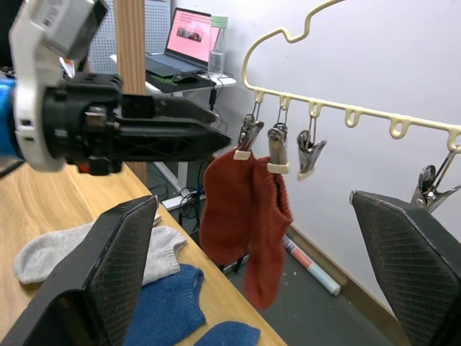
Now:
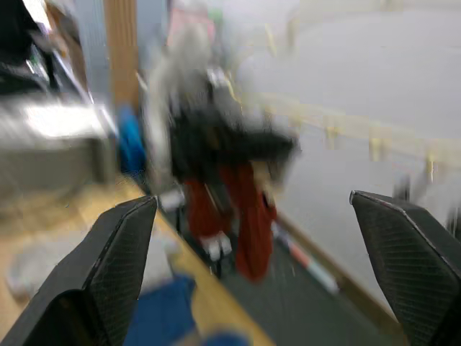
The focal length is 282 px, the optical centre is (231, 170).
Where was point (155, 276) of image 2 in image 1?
[163, 268]
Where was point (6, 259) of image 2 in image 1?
[15, 251]
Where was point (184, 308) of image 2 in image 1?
[192, 299]
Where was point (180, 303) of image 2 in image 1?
[188, 294]
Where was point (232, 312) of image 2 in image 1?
[239, 304]
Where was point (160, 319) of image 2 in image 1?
[168, 310]
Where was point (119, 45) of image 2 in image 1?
[127, 42]
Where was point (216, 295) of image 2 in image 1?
[223, 287]
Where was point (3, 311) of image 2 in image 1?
[14, 300]
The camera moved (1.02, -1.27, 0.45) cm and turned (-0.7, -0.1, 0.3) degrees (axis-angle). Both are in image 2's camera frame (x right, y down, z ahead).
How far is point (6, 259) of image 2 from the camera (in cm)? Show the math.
Match in image 1: (15, 251)
Lens distortion: too large to triangulate
Depth: about 36.5 cm
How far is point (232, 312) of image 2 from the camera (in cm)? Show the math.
Match in image 1: (239, 304)
Lens distortion: small
Corrected for the turn = (239, 304) rotated by (0.7, 0.1, -0.3) degrees = (240, 300)
Disparity in y = 300 - 312 = -12 px
Pixels from centre = 300 - 170 = 130 px
Depth = (focal length * move down - pixels from centre * move ahead) / disparity = (282 * (-1.27) - 130 * 0.45) / (-12) = (-358.14 - 58.5) / (-12) = -416.64 / (-12) = 34.7 cm
